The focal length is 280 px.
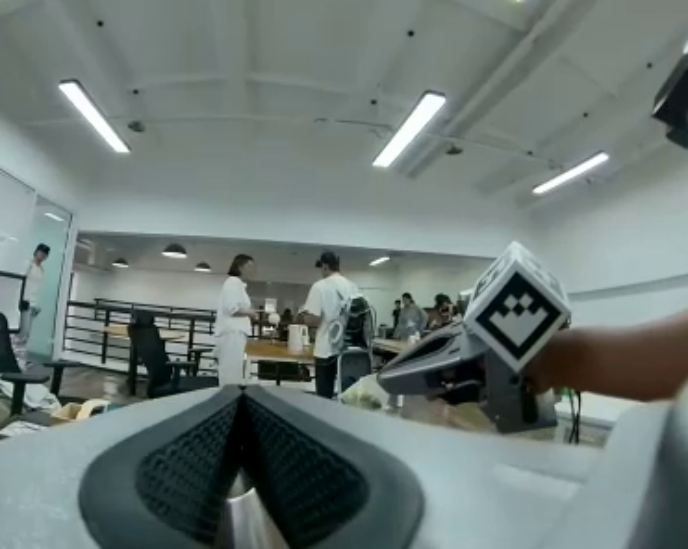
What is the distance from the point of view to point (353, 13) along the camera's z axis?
208.8 cm

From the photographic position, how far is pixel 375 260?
20.395 feet

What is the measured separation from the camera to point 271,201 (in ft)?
13.09

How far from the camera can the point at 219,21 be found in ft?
6.17

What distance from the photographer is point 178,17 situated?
1.70 m

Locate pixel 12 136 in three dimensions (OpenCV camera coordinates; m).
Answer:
(-3.475, -1.532, 1.409)

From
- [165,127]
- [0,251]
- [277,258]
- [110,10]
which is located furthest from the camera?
[277,258]

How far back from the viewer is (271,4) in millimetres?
1861

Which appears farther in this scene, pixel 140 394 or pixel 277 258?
pixel 277 258

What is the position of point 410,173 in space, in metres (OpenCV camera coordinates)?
(1.145, -1.616, 4.597)

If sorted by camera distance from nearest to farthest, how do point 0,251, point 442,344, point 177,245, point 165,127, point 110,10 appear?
1. point 442,344
2. point 110,10
3. point 0,251
4. point 165,127
5. point 177,245

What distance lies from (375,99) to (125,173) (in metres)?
3.87

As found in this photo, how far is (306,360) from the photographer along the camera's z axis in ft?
8.79

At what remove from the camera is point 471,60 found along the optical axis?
2636mm

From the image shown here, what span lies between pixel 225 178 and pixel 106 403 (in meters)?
3.92

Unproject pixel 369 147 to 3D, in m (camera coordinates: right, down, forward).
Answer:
(0.473, -1.923, 4.192)

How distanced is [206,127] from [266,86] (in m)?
1.16

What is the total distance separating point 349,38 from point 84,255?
6.26m

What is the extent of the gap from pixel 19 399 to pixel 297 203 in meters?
3.92

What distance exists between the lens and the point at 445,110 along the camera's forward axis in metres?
3.43

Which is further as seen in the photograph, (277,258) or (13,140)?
(277,258)

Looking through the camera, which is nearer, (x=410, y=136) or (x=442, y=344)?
(x=442, y=344)

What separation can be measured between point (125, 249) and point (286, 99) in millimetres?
4489
